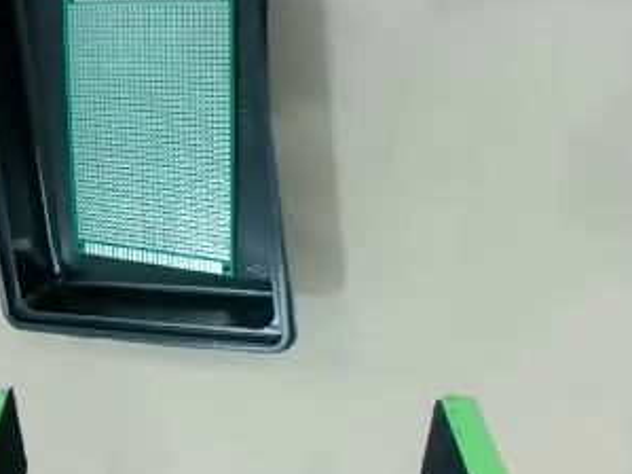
estimated depth of pixel x=575, y=470 - 30 cm
camera-to-pixel x=161, y=307 distance - 32 cm
3D distance between pixel x=575, y=470 and pixel x=567, y=265 - 9 cm
pixel x=351, y=441 camera depth - 33 cm
pixel x=91, y=398 distance to camera - 36 cm
pixel x=476, y=233 depth value - 29 cm
viewer distance to pixel x=567, y=265 - 28 cm
